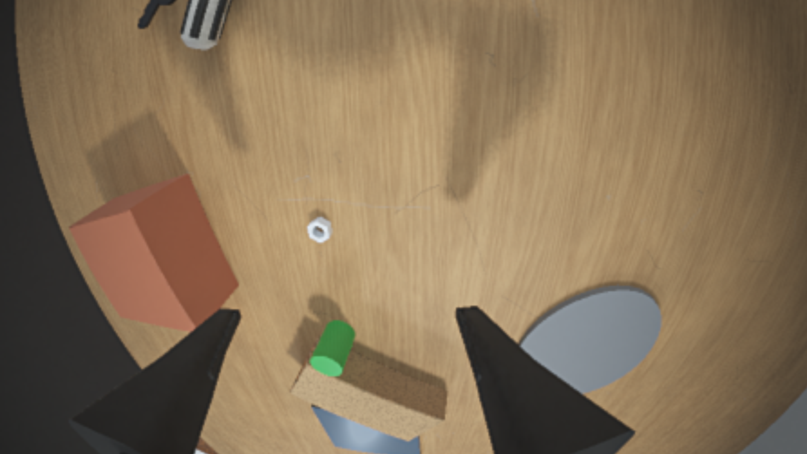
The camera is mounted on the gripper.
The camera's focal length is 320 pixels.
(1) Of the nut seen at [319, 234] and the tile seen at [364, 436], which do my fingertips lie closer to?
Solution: nut
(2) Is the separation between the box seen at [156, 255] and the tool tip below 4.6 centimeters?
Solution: No
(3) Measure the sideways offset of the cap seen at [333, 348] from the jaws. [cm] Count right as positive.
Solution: -1.0
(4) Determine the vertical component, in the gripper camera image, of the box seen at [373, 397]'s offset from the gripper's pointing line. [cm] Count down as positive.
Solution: +8.9
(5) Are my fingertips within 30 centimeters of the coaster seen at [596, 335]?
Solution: Yes
